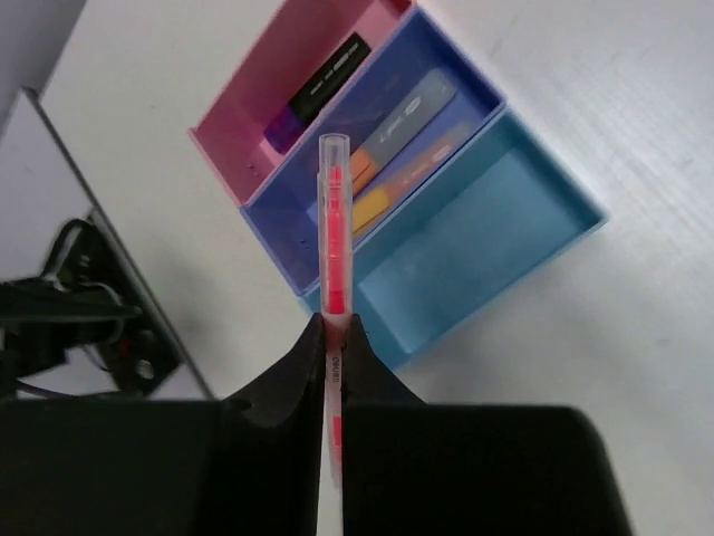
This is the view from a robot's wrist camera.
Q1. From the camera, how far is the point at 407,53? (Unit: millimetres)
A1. The depth is 259 mm.

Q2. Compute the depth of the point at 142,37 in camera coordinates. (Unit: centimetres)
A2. I'd estimate 43.1 cm.

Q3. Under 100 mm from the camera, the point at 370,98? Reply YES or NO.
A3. NO

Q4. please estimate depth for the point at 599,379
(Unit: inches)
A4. Its depth is about 10.8 in.

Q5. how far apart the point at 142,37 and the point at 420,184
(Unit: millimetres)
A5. I get 365 mm.

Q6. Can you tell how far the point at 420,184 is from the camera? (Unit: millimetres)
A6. About 242 mm from the camera.

